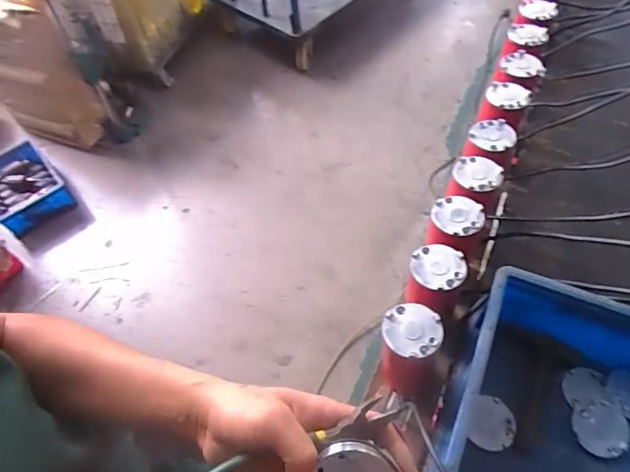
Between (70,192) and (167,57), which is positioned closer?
(70,192)

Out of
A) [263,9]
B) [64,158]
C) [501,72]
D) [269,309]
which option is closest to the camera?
[501,72]

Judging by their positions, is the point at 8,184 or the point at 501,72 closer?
the point at 501,72

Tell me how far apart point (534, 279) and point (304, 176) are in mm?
1571

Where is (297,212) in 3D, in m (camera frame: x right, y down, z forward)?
(-0.079, -0.110, 2.024)

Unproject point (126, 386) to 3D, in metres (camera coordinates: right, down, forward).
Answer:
(-0.157, 0.126, 0.367)

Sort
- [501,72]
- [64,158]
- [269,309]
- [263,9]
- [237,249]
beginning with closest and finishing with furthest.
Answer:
[501,72]
[269,309]
[237,249]
[64,158]
[263,9]

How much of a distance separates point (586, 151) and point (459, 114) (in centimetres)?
130.5

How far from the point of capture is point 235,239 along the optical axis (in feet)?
6.384

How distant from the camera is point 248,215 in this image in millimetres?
2018

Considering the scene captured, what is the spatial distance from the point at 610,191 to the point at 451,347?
496mm

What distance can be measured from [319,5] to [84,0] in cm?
116.7

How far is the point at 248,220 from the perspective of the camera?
2.003 m

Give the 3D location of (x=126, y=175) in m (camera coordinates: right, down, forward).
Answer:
(-0.967, -0.310, 2.250)

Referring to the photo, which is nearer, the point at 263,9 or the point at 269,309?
the point at 269,309

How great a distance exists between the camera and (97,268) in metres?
1.874

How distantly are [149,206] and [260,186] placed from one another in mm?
532

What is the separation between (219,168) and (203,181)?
0.108 m

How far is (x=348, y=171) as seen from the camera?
207.9 cm

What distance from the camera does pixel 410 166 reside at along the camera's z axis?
2168 millimetres

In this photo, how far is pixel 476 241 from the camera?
0.821 meters

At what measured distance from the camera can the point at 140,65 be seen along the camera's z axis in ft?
7.981

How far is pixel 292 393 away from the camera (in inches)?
12.92
